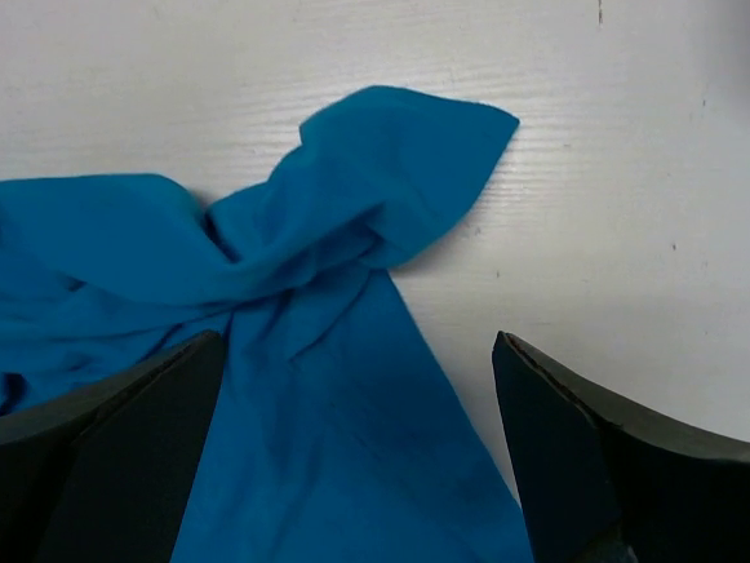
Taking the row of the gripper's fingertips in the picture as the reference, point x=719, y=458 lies below it.
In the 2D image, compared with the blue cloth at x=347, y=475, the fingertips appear higher.
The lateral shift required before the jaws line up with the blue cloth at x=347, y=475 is 1.0 centimeters left.
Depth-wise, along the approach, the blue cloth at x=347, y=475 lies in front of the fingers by 1.0 centimeters.
